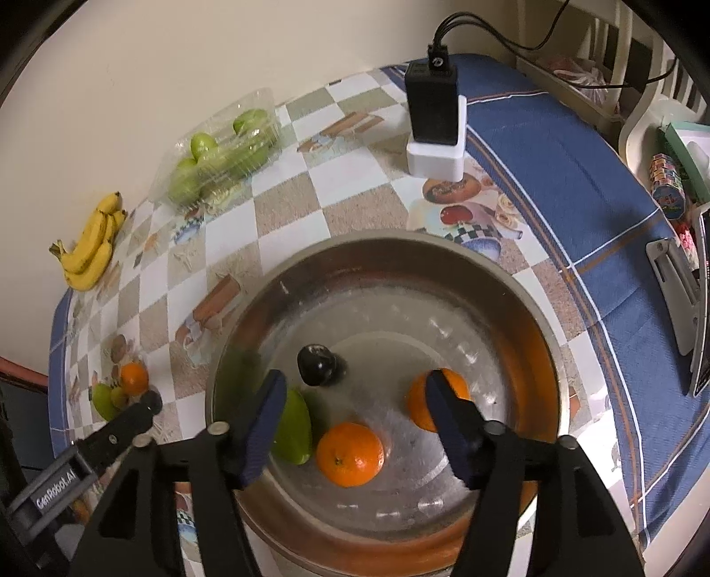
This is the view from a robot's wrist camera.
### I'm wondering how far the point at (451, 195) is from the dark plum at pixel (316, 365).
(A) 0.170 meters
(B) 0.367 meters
A

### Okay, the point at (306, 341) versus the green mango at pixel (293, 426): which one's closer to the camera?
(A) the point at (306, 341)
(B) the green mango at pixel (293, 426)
B

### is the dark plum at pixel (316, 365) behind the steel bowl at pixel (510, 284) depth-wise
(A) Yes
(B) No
A

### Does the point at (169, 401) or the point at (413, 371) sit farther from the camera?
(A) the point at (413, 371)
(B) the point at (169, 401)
B

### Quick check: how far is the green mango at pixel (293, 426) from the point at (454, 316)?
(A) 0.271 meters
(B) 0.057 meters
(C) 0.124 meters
C

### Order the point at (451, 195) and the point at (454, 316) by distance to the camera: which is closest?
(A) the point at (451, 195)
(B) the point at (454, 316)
B

